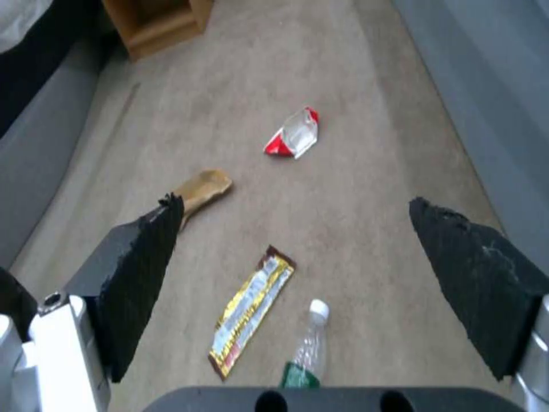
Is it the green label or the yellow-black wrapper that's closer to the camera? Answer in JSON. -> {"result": "green label"}
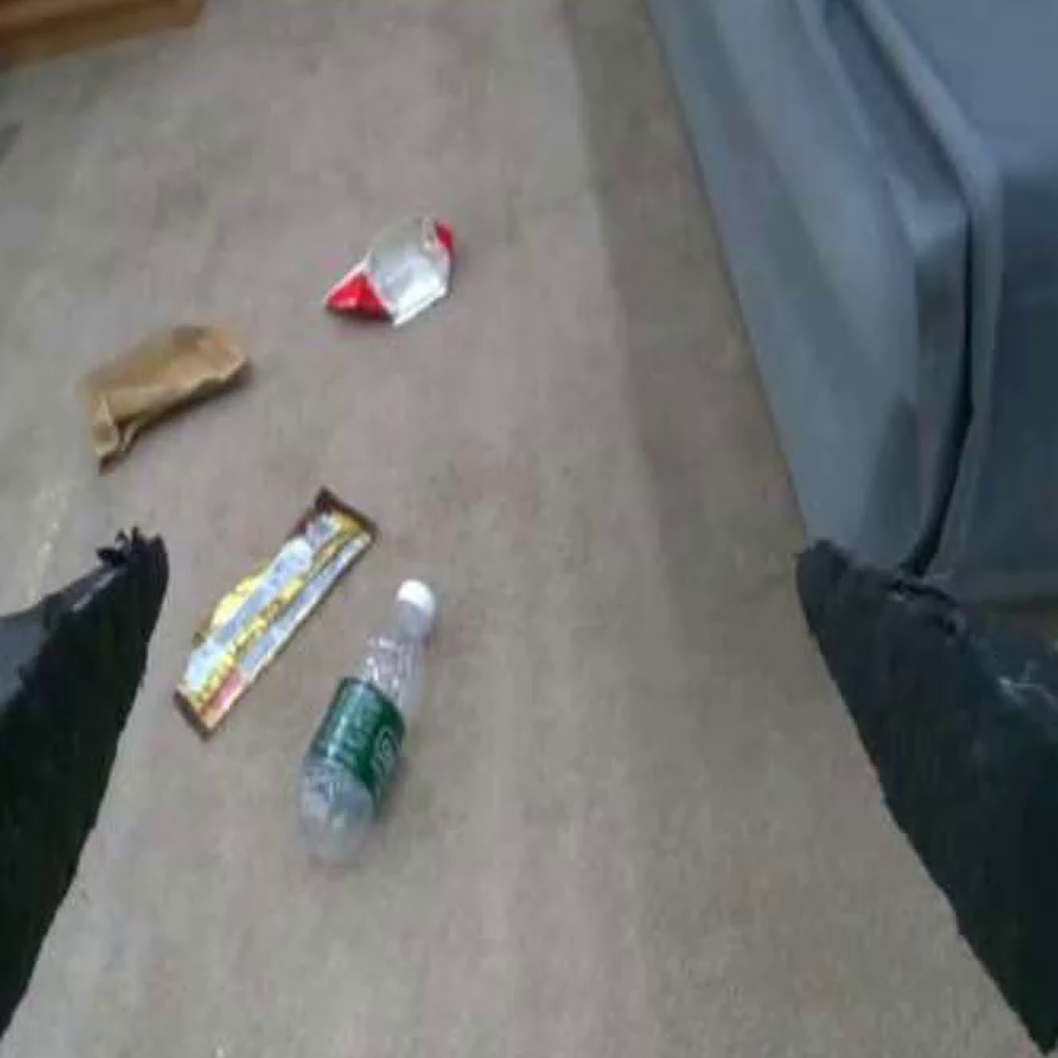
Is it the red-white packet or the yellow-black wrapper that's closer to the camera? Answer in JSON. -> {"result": "yellow-black wrapper"}
